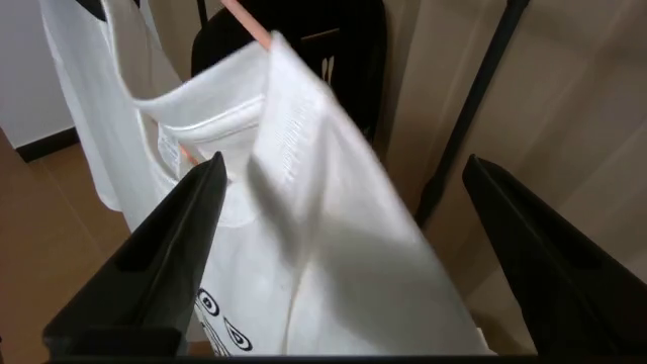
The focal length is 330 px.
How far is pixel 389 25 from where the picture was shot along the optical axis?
72.8 centimetres

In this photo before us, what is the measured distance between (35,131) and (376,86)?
1.72 m

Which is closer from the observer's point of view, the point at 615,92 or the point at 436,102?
the point at 615,92

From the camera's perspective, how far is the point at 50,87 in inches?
59.55

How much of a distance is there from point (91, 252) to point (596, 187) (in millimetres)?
1653

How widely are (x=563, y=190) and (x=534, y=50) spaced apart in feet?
0.97

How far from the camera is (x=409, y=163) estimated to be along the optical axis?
951mm

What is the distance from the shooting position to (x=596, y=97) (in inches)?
21.18

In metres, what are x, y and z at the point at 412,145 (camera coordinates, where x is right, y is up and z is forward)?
(0.250, 0.107, 0.900)

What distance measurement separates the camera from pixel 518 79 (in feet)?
1.98

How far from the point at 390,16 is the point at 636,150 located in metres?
0.52

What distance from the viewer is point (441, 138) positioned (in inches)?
32.46

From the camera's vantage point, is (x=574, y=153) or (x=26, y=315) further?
(x=26, y=315)

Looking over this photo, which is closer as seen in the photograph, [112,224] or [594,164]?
[594,164]

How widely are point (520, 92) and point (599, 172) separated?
0.20 m

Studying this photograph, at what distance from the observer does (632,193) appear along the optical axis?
57.7 cm

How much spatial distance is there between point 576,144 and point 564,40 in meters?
0.19

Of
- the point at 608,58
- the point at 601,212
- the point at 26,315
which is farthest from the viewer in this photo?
the point at 26,315

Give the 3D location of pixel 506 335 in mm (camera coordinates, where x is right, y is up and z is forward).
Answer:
(590, -483, 1032)

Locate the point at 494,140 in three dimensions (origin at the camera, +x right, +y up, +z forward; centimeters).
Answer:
(38.1, 9.7, 71.7)

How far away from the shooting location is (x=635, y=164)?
0.55m

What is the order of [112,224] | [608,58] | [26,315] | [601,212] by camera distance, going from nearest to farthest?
[608,58] → [601,212] → [26,315] → [112,224]

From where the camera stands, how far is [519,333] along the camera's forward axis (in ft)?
3.22
